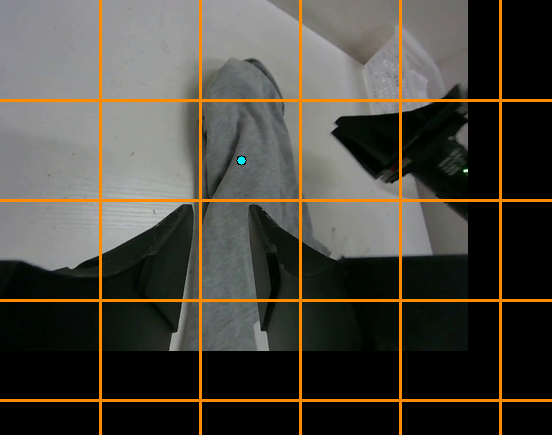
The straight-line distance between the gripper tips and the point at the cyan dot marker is 179 mm.
